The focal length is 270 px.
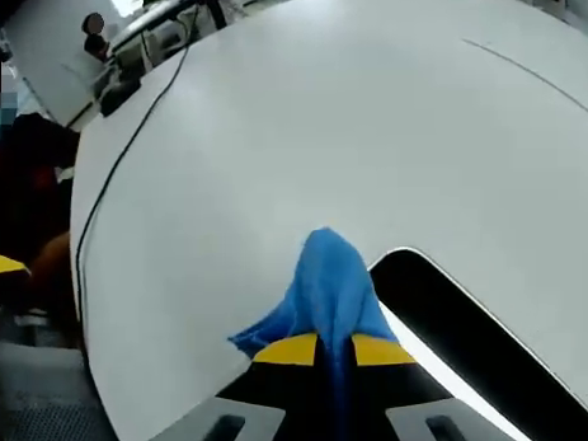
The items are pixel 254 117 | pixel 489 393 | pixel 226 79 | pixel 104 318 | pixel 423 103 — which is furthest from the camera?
pixel 226 79

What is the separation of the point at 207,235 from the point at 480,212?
183 millimetres

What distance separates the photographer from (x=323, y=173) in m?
0.18

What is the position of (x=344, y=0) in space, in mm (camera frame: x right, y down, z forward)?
(93, -463, 418)

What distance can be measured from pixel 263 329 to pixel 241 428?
0.07m

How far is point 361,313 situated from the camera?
0.11 metres

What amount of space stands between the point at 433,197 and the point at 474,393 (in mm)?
120

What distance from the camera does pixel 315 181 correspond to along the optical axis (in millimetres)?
182

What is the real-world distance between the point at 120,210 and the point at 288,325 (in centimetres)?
21.0

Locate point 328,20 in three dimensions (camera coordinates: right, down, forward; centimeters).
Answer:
(4.8, -32.9, 35.2)

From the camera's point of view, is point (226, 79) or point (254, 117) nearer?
point (254, 117)

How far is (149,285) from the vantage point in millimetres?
174

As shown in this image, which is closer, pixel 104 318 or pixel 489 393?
pixel 489 393

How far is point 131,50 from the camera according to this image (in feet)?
4.59

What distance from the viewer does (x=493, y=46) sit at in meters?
0.24

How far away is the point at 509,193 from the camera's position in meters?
0.14

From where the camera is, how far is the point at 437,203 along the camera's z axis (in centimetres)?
15.1
